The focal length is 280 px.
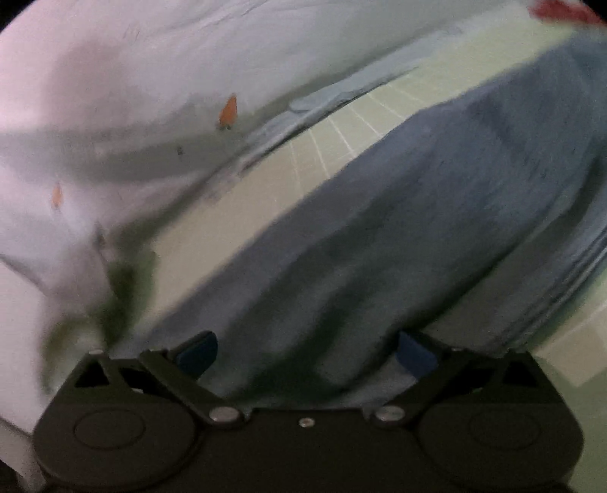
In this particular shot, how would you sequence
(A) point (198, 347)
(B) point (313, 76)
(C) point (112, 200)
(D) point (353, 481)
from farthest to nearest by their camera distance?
(C) point (112, 200)
(B) point (313, 76)
(A) point (198, 347)
(D) point (353, 481)

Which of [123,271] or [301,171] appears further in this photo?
[123,271]

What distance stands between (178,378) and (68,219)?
66.4cm

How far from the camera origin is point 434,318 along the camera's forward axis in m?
0.142

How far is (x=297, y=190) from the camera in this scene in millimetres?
327

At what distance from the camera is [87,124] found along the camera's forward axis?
0.342m

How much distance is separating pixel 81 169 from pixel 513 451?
65.9 cm

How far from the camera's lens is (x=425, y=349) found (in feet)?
0.314

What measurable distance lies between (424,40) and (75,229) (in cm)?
81.3

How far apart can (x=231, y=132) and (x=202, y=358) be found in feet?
1.368

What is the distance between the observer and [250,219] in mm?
357

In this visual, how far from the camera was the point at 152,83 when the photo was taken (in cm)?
32.8

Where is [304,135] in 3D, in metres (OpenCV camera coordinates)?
(-0.006, -0.202, 0.420)

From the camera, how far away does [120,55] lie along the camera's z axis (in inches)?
11.01

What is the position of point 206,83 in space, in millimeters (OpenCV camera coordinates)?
(-156, -274, 348)

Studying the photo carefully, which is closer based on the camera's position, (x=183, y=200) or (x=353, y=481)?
(x=353, y=481)

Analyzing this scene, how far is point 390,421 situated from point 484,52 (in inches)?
19.26

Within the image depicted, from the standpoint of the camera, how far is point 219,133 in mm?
421

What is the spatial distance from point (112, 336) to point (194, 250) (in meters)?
0.214

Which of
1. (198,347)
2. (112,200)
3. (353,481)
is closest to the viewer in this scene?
(353,481)

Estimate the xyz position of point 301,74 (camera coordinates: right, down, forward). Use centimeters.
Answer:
(-1.1, -29.1, 36.9)

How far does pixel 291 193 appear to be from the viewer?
1.094 ft

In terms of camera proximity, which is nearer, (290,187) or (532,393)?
(532,393)
